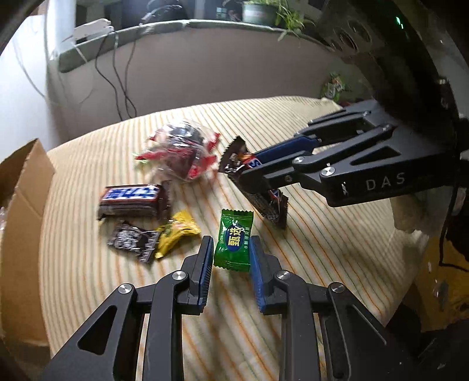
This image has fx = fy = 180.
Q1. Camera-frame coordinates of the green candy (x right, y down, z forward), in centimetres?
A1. (0.0, 3.6, 10.9)

